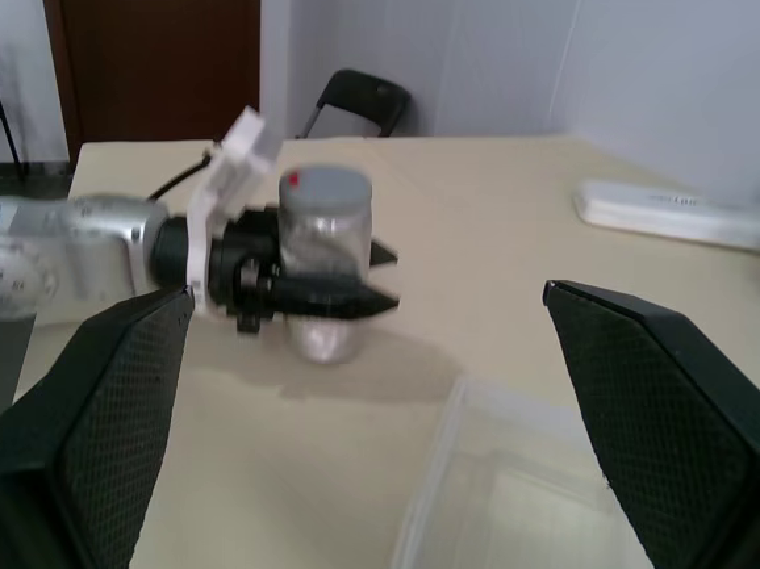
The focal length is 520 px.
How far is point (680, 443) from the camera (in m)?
0.064
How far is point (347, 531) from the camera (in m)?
0.233
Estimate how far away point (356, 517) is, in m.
0.240
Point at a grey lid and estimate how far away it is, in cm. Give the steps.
Location: (317, 187)
Opposite edges: (279, 189), (371, 189)
Span in pixels = 371 - 279 = 92 px
True span ≈ 5.1 cm
Depth = focal length * true span / span in pixels = 520 * 5.1 / 92 = 28.8 cm
